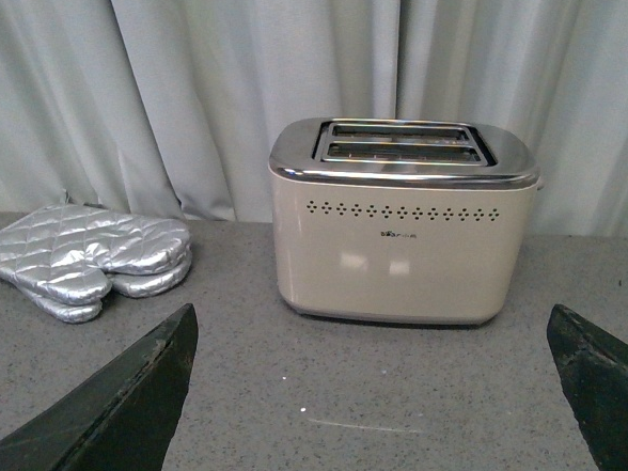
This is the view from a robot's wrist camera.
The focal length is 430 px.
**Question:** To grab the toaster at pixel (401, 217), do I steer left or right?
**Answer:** I'm going with right.

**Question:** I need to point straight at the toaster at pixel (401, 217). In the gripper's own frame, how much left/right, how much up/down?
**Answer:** Move the gripper 0.055 meters to the right and 0.119 meters down.

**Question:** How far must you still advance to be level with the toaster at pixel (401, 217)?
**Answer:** Around 0.256 meters to go.

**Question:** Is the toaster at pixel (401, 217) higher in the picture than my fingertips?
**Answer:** Yes.

